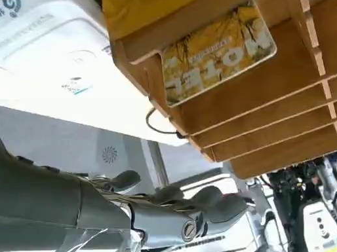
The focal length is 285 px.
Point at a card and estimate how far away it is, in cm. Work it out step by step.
Pixel: (218, 53)
Edges: (163, 80), (266, 25)
Apparent size = √((266 − 163)² + (80 − 25)²) = 117 px
Real size ≈ 5.5 cm
Depth = focal length × real size / apparent size = 285 × 5.5 / 117 = 13.4 cm
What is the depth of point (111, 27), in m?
0.168
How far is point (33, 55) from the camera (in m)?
0.194
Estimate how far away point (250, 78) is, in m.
0.205
